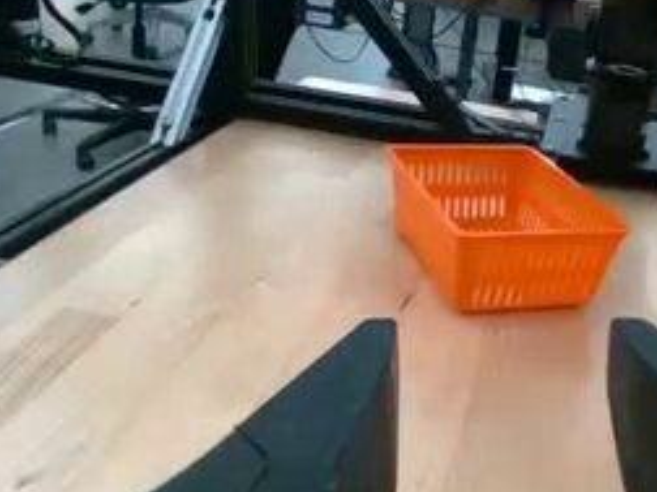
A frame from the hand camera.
Query: In this picture, how far from the camera is the spot at pixel [483, 248]?
Result: 0.470 m
Query: Depth comparison between the spot at pixel [449, 360] and the spot at pixel [233, 459]: which is farther?
Result: The spot at pixel [449, 360]
Query: Along the viewing direction, how far away is the spot at pixel [616, 272]?
Result: 0.553 m
Query: Is the spot at pixel [100, 238] set back farther from the camera than the spot at pixel [611, 186]?
Result: Nope
